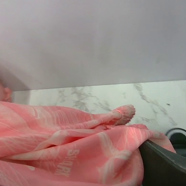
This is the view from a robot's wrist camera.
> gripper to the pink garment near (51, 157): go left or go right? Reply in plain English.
For the pink garment near (51, 157), it's left.
